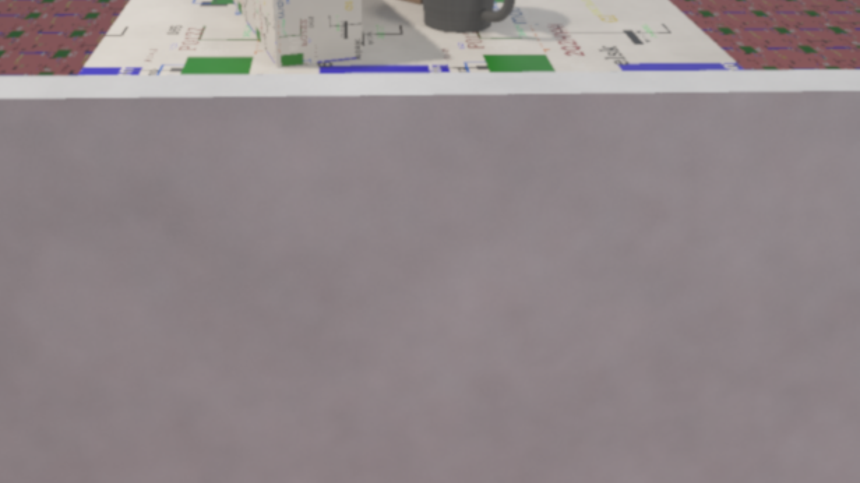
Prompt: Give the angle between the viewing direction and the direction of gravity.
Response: 59 deg

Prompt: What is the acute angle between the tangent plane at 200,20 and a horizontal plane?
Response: 0 deg

